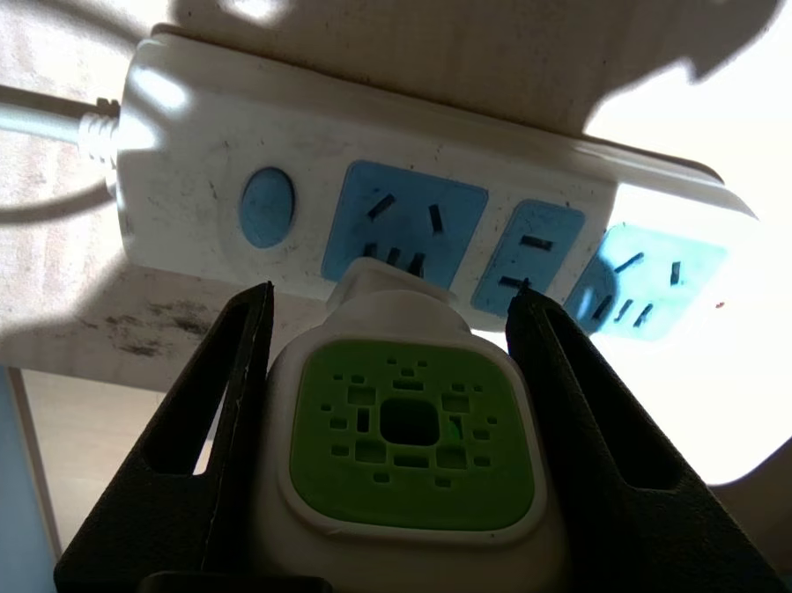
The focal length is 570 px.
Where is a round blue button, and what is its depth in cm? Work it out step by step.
Position in the image: (267, 206)
Opposite edges: (256, 247), (276, 169)
Span in pixels = √((276 − 256)² + (247 − 169)²) = 81 px
Physical span ≈ 2.1 cm
Depth = focal length × physical span / span in pixels = 570 × 2.1 / 81 = 14.8 cm
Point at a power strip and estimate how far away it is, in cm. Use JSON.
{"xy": [201, 150], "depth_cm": 13.8}
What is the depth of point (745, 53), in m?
0.14
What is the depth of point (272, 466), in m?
0.08
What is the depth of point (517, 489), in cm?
8.1
